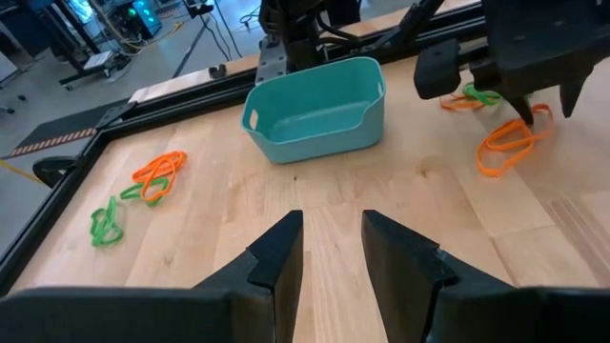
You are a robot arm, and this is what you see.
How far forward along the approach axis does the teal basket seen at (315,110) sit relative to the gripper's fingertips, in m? approx. 0.301 m
